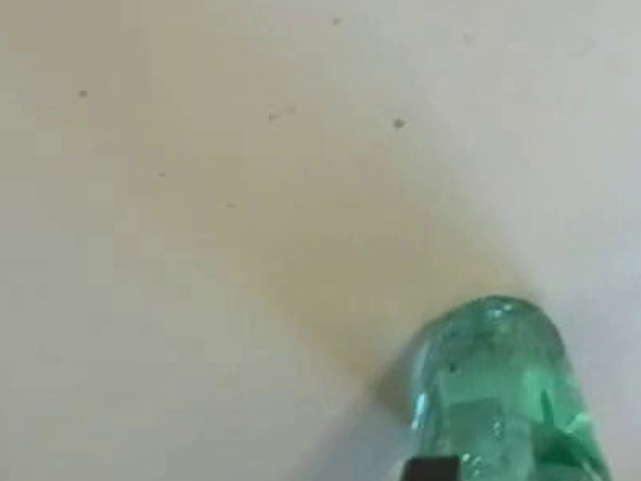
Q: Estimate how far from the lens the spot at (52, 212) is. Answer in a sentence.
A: The distance between the lens and the spot at (52, 212) is 33.2 cm.
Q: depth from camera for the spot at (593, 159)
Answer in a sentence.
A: The depth of the spot at (593, 159) is 32.1 cm.
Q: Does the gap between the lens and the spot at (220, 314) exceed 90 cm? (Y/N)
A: N
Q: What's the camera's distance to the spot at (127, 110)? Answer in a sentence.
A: Along the camera's viewing axis, the spot at (127, 110) is 31.5 cm out.
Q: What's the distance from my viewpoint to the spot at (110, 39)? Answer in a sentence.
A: The camera sees the spot at (110, 39) at a depth of 30.3 cm.
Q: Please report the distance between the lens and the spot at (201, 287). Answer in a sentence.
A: From where the picture was taken, the spot at (201, 287) is about 34.6 cm away.
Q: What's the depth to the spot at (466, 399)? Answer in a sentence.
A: The spot at (466, 399) has a depth from the camera of 31.5 cm.
